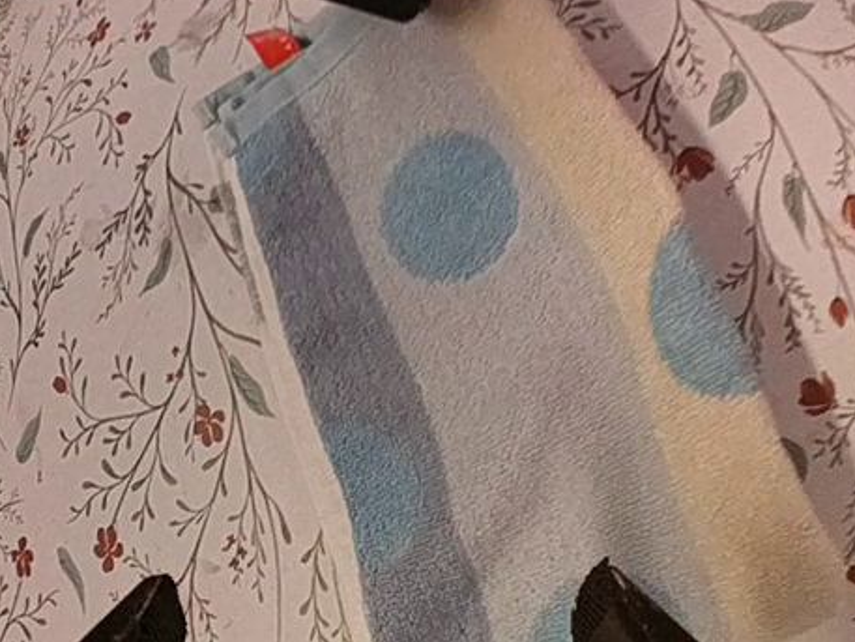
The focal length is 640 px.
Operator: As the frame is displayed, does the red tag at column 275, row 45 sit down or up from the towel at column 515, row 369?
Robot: Up.
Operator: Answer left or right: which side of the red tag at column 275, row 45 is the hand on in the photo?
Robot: Right.
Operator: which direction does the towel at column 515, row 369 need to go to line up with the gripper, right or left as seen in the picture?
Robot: Left.
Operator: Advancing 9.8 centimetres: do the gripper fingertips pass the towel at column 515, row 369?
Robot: Yes.
